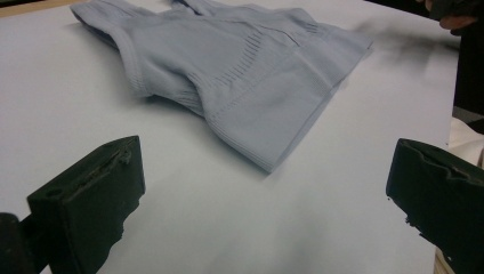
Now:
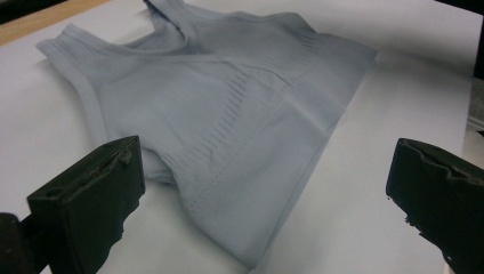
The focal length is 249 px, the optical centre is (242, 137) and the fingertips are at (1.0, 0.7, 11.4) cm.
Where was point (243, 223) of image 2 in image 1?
[260, 137]
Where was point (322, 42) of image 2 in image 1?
[325, 29]
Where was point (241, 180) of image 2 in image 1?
[257, 106]
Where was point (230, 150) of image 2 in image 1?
[247, 82]
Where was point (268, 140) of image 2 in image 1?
[281, 82]
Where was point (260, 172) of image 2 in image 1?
[274, 105]
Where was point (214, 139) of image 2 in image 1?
[232, 75]
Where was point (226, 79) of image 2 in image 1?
[243, 35]
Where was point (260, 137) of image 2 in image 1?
[274, 78]
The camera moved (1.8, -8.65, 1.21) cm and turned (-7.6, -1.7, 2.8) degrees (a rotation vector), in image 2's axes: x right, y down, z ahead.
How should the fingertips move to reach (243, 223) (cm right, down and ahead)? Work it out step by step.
In image 1: (260, 137)
Lens distortion: small
Without the rotation = (260, 137) rotated by (7.6, 1.7, -2.8) degrees = (267, 103)
Disparity in y = 103 - 223 = -120 px
Pixels from centre = 103 - 137 = -34 px
Depth = (focal length * move down - pixels from centre * move ahead) / disparity = (249 * (-8.65) - (-34) * 1.21) / (-120) = (-2153.85 - (-41.14)) / (-120) = -2112.71 / (-120) = 17.6 cm
Right of the camera = (x - centre x) * depth / focal length = (243 - 242) * 17.6 / 249 = 0.1 cm
Down from the camera = (y - centre y) * depth / focal length = (223 - 137) * 17.6 / 249 = 6.1 cm
From the fingertips = (right, down, depth) - fingertips = (0.1, 6.1, 17.6) - (1.0, 0.7, 11.4) = (-0.9, 5.4, 6.2) cm
Is that point where the fingertips would close? no
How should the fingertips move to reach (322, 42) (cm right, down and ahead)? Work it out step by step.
In image 1: (325, 29)
Lens distortion: small
Without the rotation = (325, 29) rotated by (7.6, 1.7, -2.8) degrees = (333, -19)
Disparity in y = -19 - 42 = -61 px
Pixels from centre = -19 - 137 = -156 px
Depth = (focal length * move down - pixels from centre * move ahead) / disparity = (249 * (-8.65) - (-156) * 1.21) / (-61) = (-2153.85 - (-188.76)) / (-61) = -1965.09 / (-61) = 32.2 cm
Right of the camera = (x - centre x) * depth / focal length = (322 - 242) * 32.2 / 249 = 10.3 cm
Down from the camera = (y - centre y) * depth / focal length = (42 - 137) * 32.2 / 249 = -12.3 cm
From the fingertips = (right, down, depth) - fingertips = (10.3, -12.3, 32.2) - (1.0, 0.7, 11.4) = (9.3, -13.0, 20.8) cm
Is that point where the fingertips would close? no
